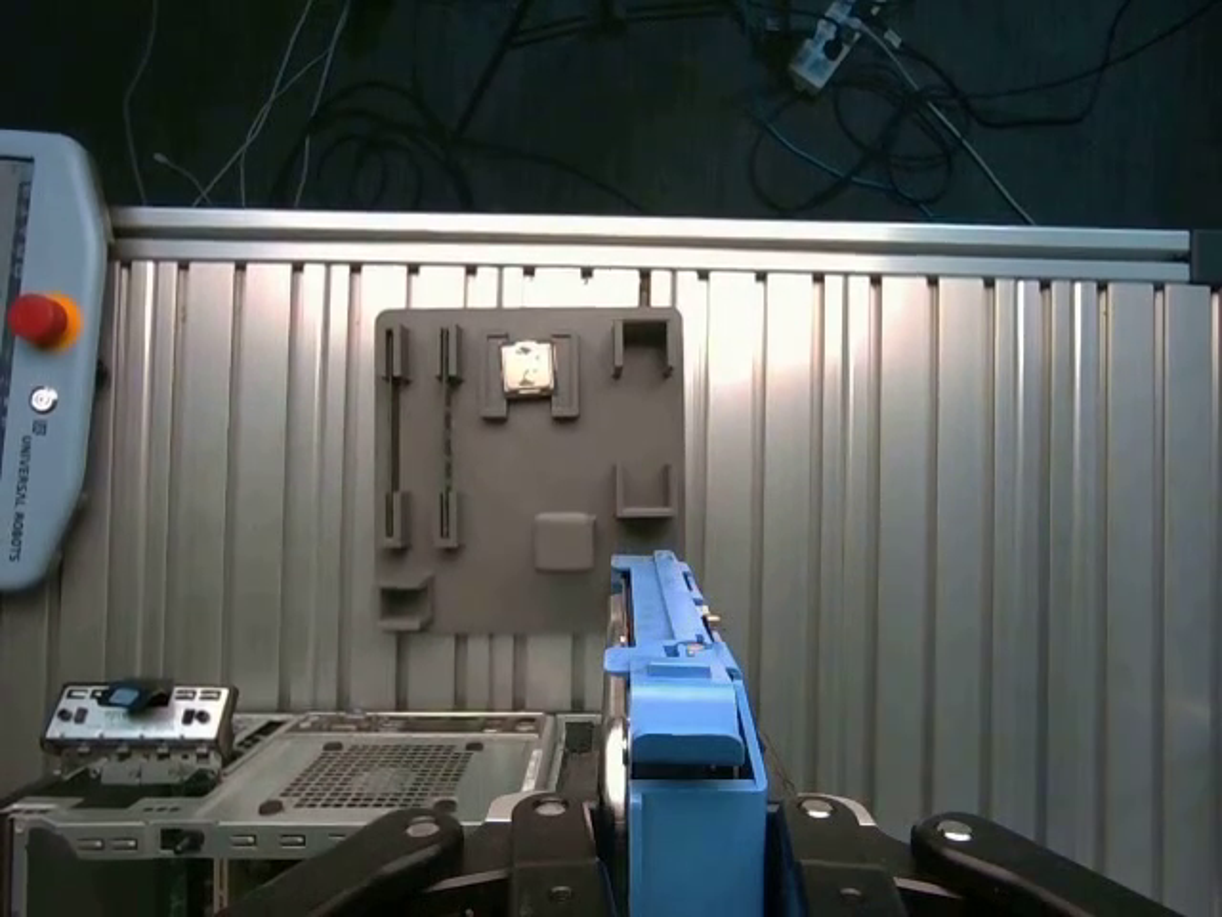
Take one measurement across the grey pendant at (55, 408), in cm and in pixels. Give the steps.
True size ~ 27.9 cm
Endpoints: (55, 134), (55, 564)
Apparent size = 564 - 134 = 430 px
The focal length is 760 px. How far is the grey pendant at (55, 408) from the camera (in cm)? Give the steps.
Distance from the camera = focal length * true size / apparent size = 760 * 27.9 / 430 = 49.3 cm
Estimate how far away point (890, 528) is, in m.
0.516
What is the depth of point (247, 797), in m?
0.362
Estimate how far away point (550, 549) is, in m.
0.371
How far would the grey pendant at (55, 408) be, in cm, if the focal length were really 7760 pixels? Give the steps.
Distance from the camera = focal length * true size / apparent size = 7760 * 27.9 / 430 = 503.5 cm
